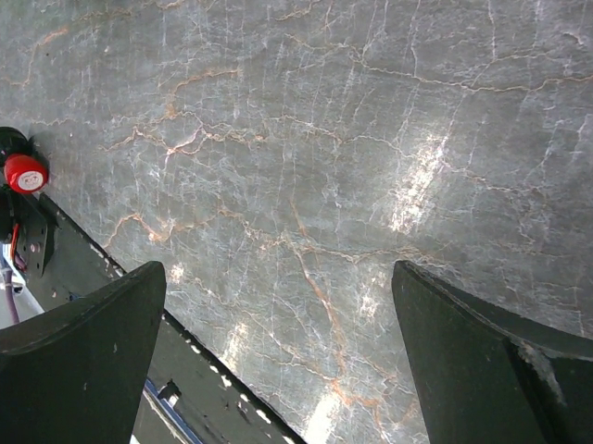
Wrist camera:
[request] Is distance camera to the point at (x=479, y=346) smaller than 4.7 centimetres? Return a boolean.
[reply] False
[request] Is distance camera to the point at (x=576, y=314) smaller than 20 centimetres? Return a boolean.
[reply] True
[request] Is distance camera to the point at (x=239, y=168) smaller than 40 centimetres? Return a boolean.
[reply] True
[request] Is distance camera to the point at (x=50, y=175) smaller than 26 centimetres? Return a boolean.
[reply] False
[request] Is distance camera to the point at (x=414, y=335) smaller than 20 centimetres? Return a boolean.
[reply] True
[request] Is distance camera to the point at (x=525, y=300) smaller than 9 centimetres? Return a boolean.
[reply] False
